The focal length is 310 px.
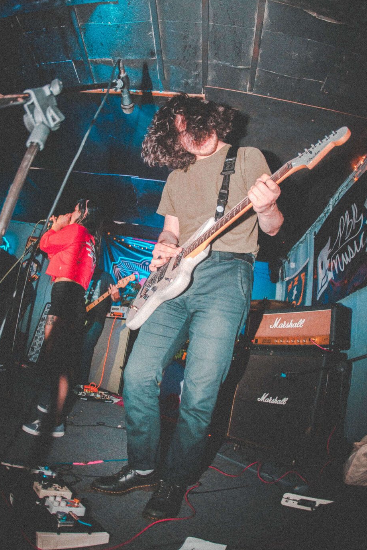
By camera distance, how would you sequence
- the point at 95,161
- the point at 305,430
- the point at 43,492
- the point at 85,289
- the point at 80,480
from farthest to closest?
the point at 95,161, the point at 85,289, the point at 305,430, the point at 80,480, the point at 43,492

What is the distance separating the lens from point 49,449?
2.23 metres

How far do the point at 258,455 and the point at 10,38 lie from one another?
195 inches

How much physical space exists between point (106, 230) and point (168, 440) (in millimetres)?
5737

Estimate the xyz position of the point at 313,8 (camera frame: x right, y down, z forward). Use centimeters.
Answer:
(115, -237, 258)

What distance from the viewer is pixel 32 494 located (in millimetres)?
1482

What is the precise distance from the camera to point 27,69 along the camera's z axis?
361cm

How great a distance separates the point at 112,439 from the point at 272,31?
4014mm

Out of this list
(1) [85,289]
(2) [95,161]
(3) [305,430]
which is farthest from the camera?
(2) [95,161]

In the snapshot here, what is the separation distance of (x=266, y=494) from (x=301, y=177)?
4067 mm

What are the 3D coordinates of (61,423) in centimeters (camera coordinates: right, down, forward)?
(-99, 119, 264)

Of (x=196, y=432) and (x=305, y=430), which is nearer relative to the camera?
(x=196, y=432)

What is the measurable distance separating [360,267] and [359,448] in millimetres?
1720

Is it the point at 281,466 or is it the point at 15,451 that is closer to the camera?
the point at 15,451

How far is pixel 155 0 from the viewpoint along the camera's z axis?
281cm

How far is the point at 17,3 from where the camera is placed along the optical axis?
2.95 metres

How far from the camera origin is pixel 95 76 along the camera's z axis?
3.63 m

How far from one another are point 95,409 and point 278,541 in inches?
126

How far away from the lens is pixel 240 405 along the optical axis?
2917 millimetres

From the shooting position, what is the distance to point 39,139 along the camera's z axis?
978mm

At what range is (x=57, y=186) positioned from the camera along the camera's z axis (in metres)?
6.10

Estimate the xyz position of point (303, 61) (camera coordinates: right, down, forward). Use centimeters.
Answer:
(124, -222, 306)

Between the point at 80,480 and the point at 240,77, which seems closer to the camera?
the point at 80,480
